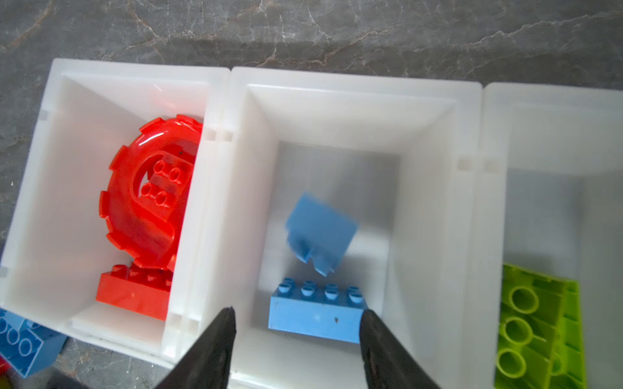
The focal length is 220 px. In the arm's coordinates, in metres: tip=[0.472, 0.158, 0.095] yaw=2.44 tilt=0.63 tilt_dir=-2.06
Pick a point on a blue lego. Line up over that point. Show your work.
Blue lego: at (312, 311)
Where the gripper would land: (309, 285)
Error right in the picture ~ 0.003 m
Error up in the picture ~ -0.012 m
Picture right, in the arm's axes = (cos(yaw), sin(yaw)) = (cos(2.44), sin(2.44)) = (-0.764, 0.645)
Picture up, in the arm's axes = (-sin(yaw), cos(yaw)) = (-0.645, -0.764)
Move = error right * picture right + error up * picture up = 0.003 * (-0.764, 0.645) + (-0.012) * (-0.645, -0.764) = (0.005, 0.011) m
Target = tip + move = (0.472, 0.158) + (0.005, 0.011) = (0.477, 0.169) m
Distance to move = sqrt(0.005**2 + 0.011**2) = 0.012 m
Lined up before moving (within 0.02 m)? 0.012 < 0.02, so yes
